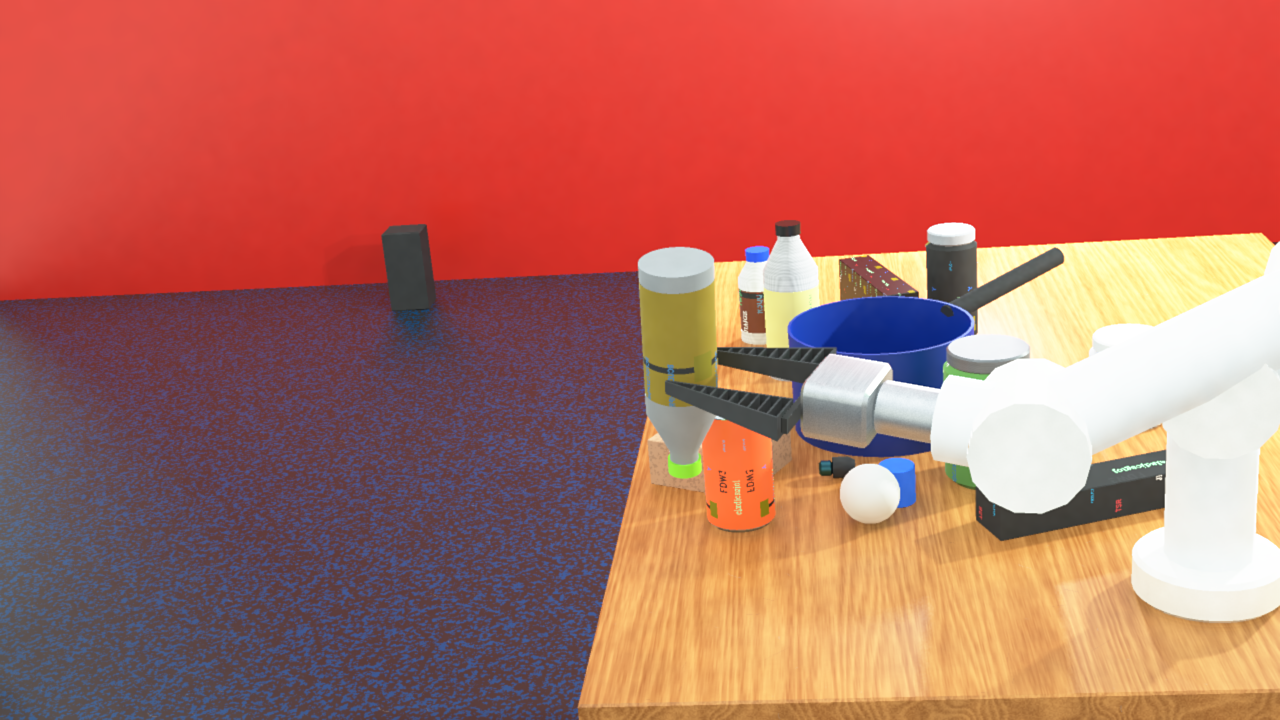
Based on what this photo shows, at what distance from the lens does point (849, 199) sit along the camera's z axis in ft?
14.675

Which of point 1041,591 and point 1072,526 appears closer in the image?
point 1041,591

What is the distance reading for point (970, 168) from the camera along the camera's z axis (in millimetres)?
4402

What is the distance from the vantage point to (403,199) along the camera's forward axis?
463.4 centimetres

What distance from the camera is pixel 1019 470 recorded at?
119.8cm

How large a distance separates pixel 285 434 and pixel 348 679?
1.175 meters

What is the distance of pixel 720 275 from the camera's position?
7.636 feet

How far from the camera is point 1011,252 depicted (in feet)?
7.598

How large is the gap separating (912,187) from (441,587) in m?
2.194

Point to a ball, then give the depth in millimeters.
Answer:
(870, 493), 1458 millimeters

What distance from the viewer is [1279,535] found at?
139.9 centimetres

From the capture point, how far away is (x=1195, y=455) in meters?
1.248

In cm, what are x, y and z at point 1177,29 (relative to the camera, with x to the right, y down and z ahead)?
(144.8, -89.0, 420.9)

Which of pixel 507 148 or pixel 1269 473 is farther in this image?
pixel 507 148

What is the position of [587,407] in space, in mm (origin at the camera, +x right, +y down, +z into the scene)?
(-120, 109, 3579)

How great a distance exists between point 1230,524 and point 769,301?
708 mm

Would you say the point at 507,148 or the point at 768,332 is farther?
the point at 507,148

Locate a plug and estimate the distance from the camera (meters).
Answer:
(836, 466), 1.584 meters

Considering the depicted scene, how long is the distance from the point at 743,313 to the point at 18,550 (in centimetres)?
178.7
